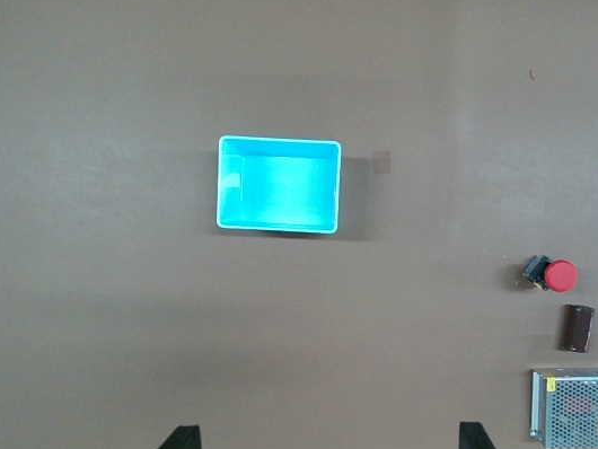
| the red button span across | 4.1 cm |
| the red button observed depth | 52.7 cm |
